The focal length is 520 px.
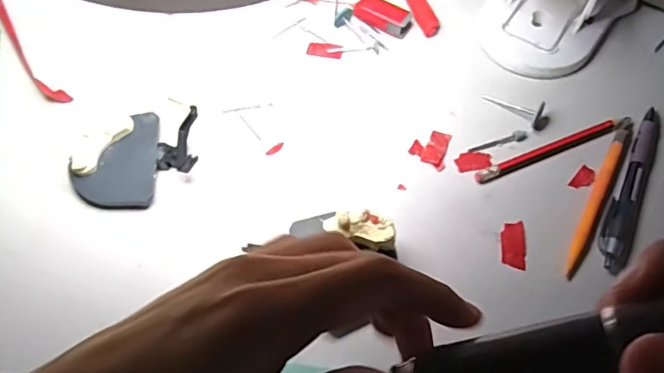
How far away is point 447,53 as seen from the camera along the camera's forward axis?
0.418 meters

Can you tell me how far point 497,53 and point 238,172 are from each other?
0.225 meters

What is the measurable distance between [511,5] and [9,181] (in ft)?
1.315

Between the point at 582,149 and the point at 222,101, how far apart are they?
0.884ft

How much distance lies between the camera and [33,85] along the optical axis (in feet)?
1.311

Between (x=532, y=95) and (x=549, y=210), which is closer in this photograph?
(x=549, y=210)

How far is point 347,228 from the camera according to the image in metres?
0.315

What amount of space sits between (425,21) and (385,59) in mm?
50

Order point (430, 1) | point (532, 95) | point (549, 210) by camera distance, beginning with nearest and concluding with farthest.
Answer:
point (549, 210) < point (532, 95) < point (430, 1)

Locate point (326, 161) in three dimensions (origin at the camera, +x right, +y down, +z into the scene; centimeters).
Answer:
(-0.4, -1.8, 37.2)

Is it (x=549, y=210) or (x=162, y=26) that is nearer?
(x=549, y=210)

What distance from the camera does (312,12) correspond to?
0.440m

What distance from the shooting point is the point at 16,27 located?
0.422m

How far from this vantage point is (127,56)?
1.363 feet

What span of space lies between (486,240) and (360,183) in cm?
9.4

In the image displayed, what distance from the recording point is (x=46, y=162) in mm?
364

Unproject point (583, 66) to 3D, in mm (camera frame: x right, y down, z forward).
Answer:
(203, -97, 411)

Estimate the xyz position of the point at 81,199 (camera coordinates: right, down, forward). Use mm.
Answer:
(-167, 9, 355)

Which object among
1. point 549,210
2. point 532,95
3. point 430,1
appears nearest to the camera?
point 549,210

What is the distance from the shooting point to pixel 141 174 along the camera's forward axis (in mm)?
352

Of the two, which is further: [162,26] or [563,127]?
[162,26]

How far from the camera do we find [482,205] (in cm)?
35.4

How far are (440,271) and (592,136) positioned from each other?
161mm
